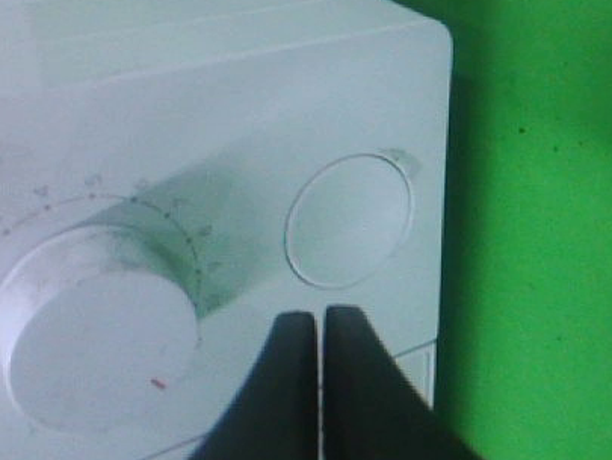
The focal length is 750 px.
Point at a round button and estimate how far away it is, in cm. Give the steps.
Location: (348, 221)
Edge pixels: (296, 272), (400, 168)
Span in the image = sqrt((400 - 296)^2 + (272 - 168)^2) = 147 px
Actual span ≈ 3.3 cm
Distance from the camera = focal length * actual span / span in the image = 750 * 3.3 / 147 = 16.8 cm
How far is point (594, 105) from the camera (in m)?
0.156
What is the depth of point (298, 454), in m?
0.078
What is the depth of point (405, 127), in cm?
16.9
